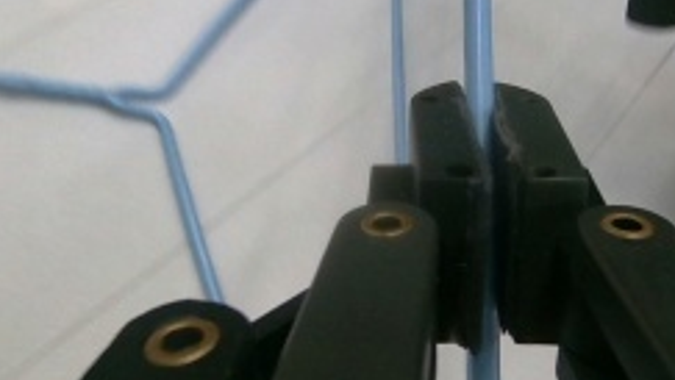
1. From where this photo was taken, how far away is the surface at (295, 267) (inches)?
The surface at (295, 267) sits about 8.8 inches away.
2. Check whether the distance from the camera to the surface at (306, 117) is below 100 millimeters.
no
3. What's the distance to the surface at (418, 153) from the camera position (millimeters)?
Its depth is about 95 millimeters.
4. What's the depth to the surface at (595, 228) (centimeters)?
Roughly 7.4 centimeters from the viewpoint.
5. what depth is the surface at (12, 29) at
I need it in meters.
0.241 meters or so.
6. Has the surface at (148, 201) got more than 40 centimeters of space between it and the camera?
no
